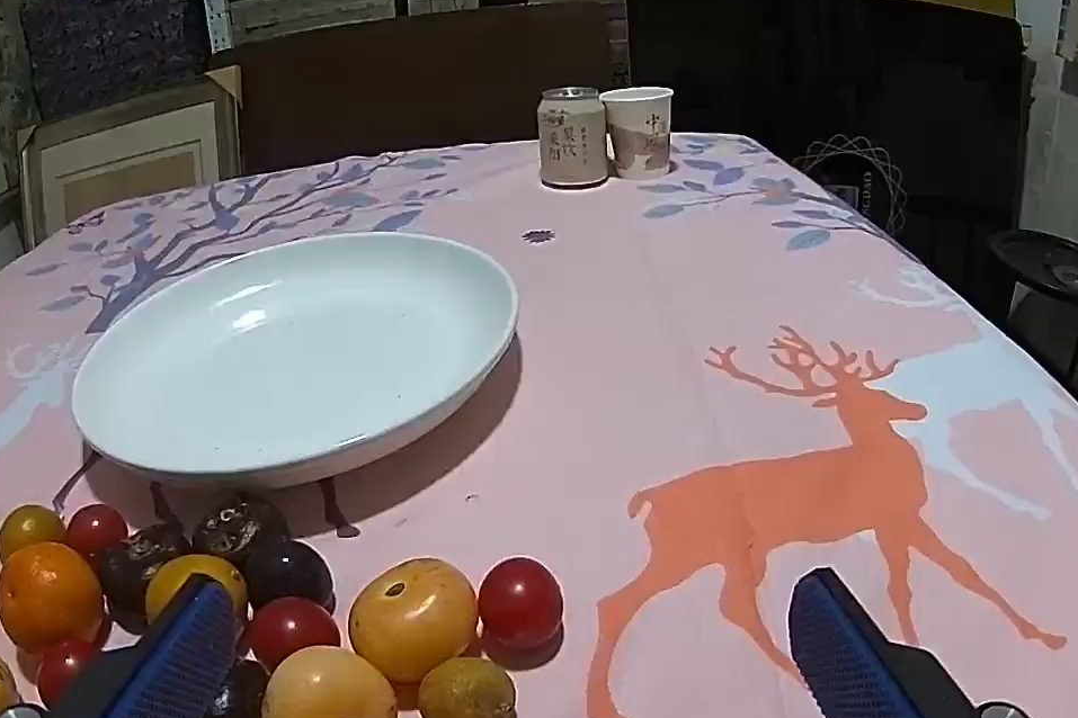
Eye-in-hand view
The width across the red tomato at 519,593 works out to 27 millimeters.
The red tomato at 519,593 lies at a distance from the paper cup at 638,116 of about 528 millimeters.
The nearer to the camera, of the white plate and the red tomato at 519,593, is the red tomato.
